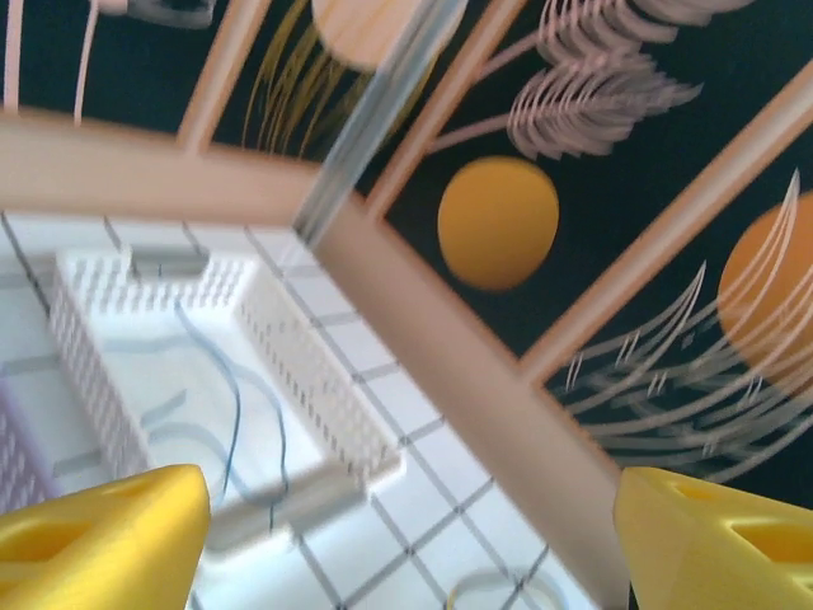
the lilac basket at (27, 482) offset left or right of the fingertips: left by 22 centimeters
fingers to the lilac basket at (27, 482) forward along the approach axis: 15 centimeters
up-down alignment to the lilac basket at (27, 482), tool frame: down by 15 centimeters
